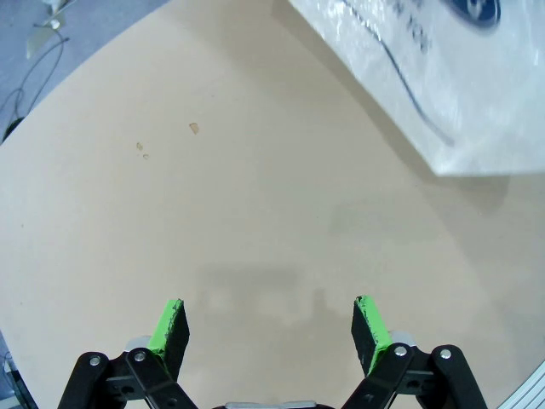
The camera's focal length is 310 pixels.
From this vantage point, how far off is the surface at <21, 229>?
The depth is 287 millimeters.
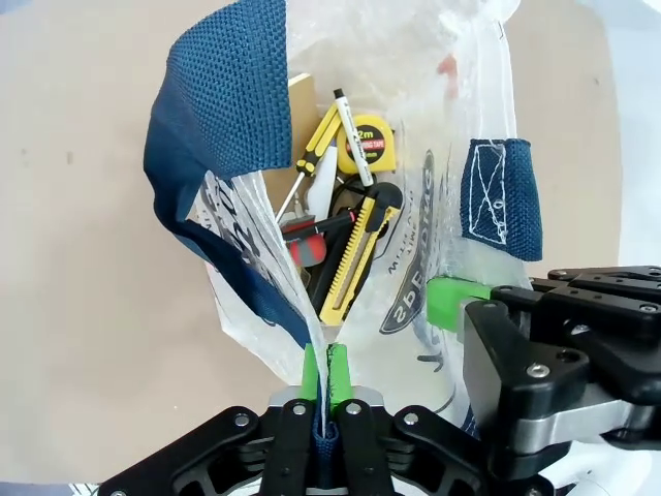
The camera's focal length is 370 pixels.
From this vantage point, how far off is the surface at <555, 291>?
The depth is 110 millimeters.
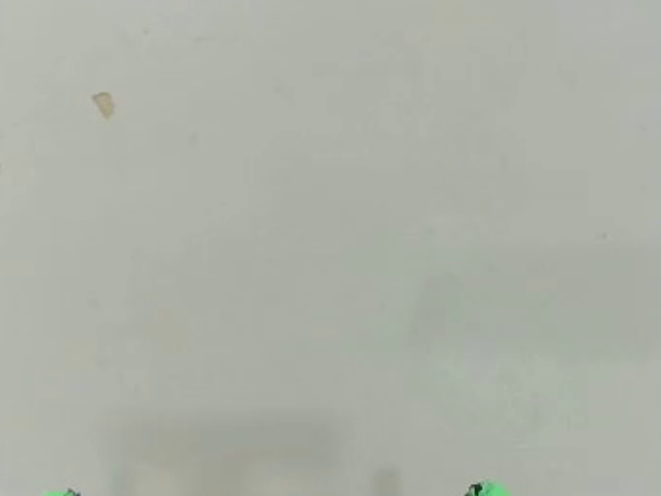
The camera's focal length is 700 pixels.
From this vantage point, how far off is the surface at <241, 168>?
The depth is 266 millimeters.
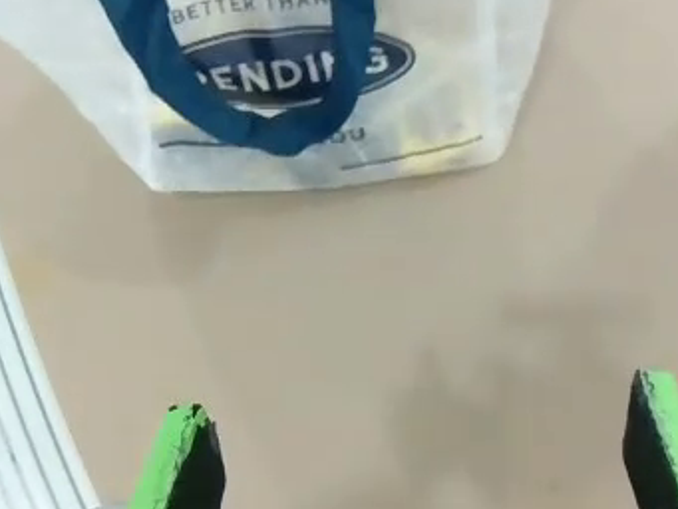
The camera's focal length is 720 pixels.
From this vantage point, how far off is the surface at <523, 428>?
The depth is 434 millimeters.
